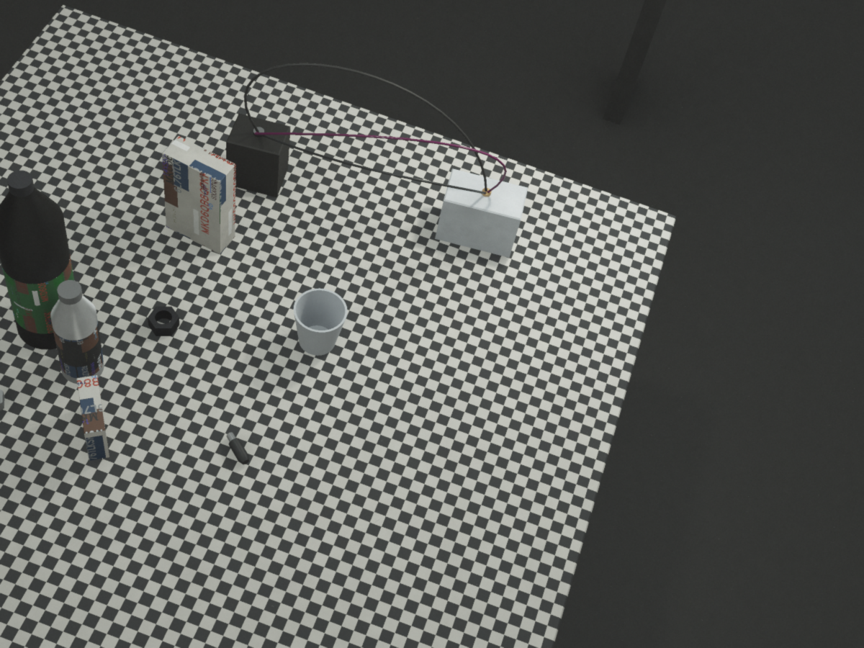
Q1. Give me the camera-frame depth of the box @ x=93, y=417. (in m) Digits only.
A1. 1.60

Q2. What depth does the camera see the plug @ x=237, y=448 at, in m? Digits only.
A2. 1.67

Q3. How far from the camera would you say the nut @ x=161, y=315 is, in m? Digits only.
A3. 1.78

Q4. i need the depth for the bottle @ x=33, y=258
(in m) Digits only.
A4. 1.56

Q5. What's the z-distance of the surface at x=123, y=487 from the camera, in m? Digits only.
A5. 1.63

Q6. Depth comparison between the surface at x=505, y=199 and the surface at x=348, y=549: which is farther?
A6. surface at x=505, y=199

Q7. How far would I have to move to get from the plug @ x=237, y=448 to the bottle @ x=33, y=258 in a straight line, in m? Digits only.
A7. 0.37

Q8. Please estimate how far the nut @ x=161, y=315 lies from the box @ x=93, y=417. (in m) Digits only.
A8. 0.23

